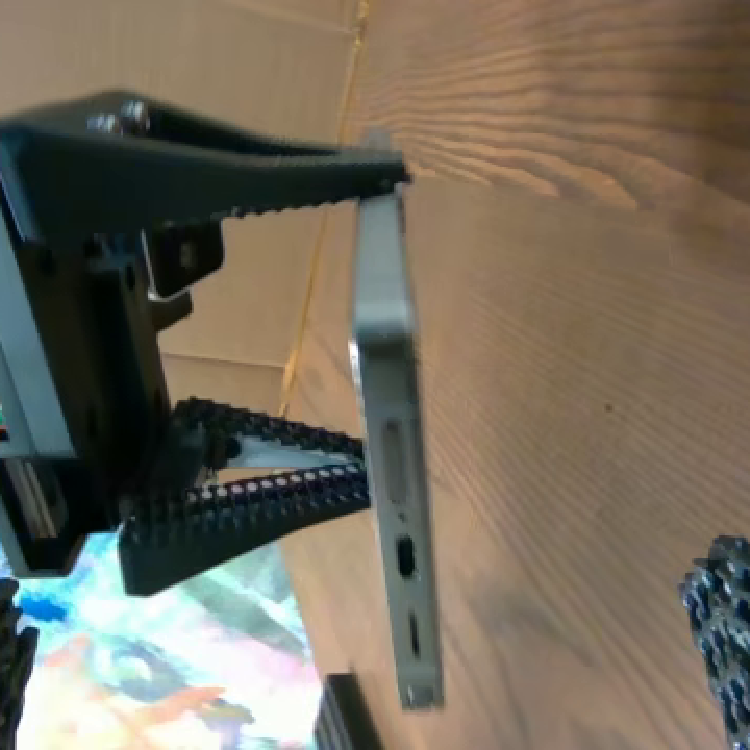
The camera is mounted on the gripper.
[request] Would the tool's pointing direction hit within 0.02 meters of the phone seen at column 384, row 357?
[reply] No
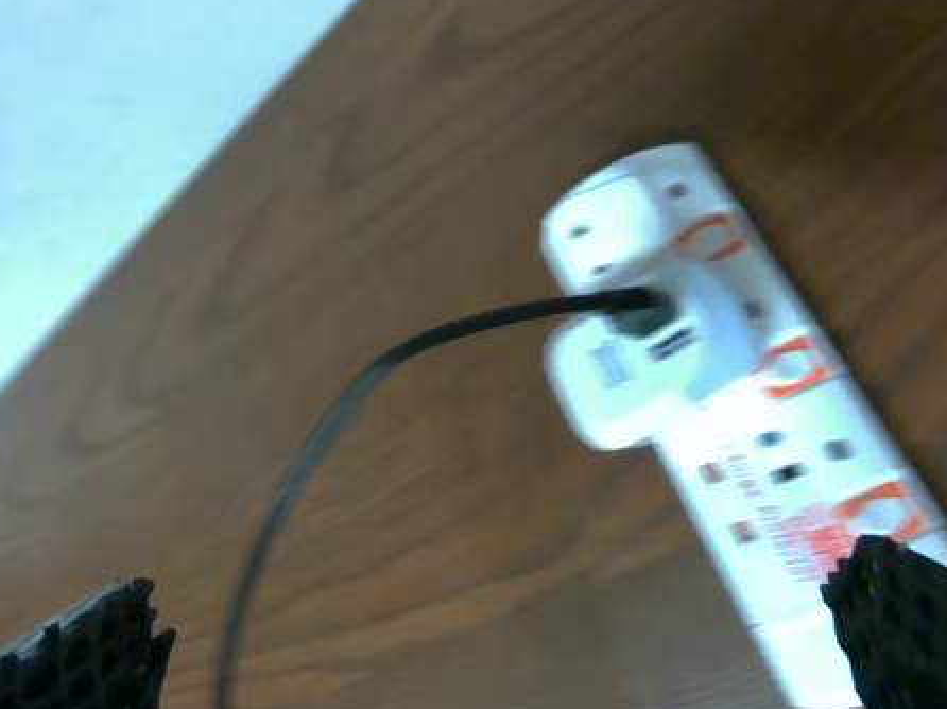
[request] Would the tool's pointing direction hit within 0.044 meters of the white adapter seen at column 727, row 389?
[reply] No
